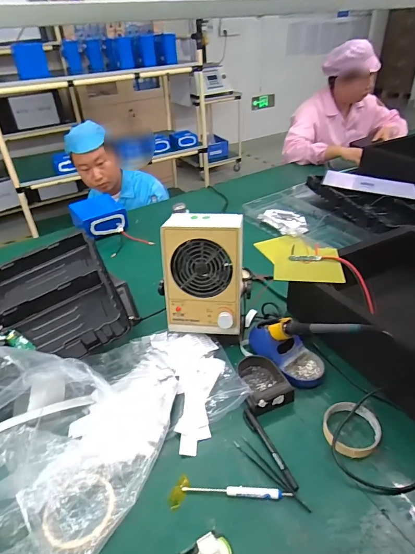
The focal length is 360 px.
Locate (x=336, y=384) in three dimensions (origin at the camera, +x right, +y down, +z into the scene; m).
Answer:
(0.223, 0.186, 0.617)

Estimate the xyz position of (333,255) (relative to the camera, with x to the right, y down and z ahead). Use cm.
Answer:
(25.8, -4.3, 73.0)

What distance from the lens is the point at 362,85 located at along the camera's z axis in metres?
1.443

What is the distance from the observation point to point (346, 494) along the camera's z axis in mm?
475

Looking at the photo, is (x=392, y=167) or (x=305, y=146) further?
(x=305, y=146)

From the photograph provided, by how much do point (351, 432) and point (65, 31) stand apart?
2741mm

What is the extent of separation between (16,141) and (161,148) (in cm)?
111.2

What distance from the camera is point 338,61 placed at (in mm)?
1367

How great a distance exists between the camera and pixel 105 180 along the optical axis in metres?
1.341

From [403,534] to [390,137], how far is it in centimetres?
146.3

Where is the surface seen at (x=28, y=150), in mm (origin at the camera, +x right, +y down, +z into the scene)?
(-1242, -877, 2470)

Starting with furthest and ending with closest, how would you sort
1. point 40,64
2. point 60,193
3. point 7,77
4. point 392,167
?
point 60,193
point 7,77
point 40,64
point 392,167

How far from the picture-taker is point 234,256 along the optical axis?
2.025 feet

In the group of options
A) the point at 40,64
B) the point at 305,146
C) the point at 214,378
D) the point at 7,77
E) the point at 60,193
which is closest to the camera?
the point at 214,378

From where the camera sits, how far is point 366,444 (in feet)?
1.729

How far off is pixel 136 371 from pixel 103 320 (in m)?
0.110

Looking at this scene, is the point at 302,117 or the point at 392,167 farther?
the point at 302,117

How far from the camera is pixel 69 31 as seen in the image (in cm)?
227.2

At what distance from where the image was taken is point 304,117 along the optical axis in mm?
1499

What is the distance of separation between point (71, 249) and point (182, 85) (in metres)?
1.820

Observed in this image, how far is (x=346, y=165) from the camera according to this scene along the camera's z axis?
136.1cm

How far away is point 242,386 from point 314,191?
0.771 meters

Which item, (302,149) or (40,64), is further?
(40,64)
